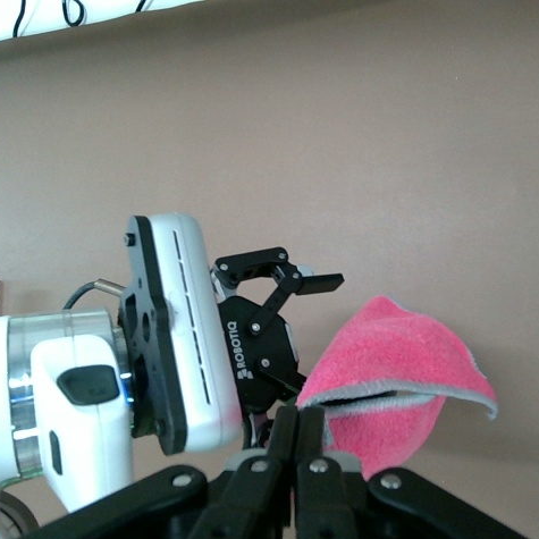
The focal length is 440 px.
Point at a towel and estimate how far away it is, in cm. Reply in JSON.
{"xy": [404, 375], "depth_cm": 17.8}
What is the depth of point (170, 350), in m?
0.21
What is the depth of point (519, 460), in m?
0.48
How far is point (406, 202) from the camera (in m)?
0.54
